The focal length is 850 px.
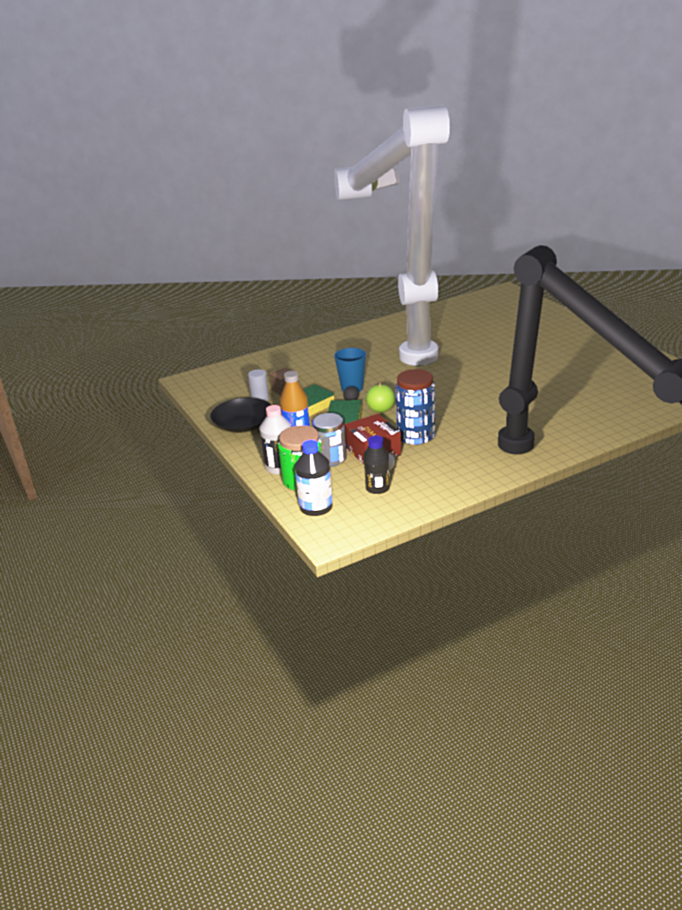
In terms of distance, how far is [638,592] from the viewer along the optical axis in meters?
2.720

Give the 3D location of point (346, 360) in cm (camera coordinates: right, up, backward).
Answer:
(1.5, 24.0, -215.7)

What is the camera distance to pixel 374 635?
8.622ft

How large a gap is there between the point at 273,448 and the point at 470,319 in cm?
93.5

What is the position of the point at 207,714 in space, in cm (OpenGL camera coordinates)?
(-37.8, -73.4, -240.3)

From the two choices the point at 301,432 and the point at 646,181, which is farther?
the point at 646,181

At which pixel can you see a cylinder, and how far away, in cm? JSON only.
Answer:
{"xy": [258, 384], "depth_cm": 209.4}

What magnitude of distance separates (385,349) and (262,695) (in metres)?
1.049

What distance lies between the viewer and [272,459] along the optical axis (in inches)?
71.99

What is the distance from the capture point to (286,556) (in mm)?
2986

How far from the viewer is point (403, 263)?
17.097 ft

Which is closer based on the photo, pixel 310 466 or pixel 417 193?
pixel 310 466

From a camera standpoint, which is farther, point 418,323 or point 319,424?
point 418,323

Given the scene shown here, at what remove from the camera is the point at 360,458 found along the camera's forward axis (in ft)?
6.108

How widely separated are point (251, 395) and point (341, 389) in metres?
0.228

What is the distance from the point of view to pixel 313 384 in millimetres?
2196

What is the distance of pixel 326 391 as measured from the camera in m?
2.092

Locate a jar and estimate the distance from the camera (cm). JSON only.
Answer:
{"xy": [416, 406], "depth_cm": 185.4}

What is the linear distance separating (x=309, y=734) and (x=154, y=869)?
20.40 inches
